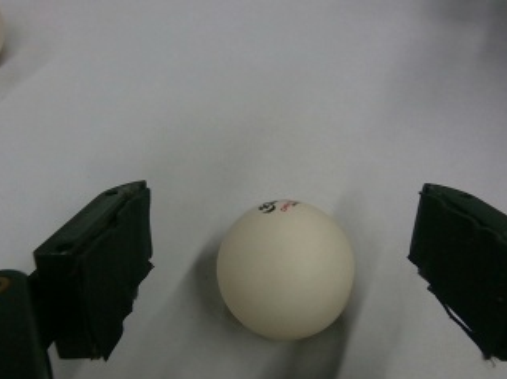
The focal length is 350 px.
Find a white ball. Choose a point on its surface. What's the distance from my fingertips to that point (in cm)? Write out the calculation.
Where the fingertips would meet: pixel (279, 214), depth: about 11.4 cm
White ball: pixel (286, 257), depth: about 8.7 cm
Forward = object depth - fingertip depth = 8.7 - 11.4 = -2.7 cm
Right of the fingertips: about -0.1 cm
Down from the fingertips: about 0.9 cm
Distance = sqrt(forward^2 + right^2 + down^2) = sqrt((-2.7)^2 + (-0.1)^2 + 0.9^2) = 2.8 cm
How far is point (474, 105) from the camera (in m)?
0.17
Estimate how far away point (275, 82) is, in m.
0.17
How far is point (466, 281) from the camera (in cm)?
7.5
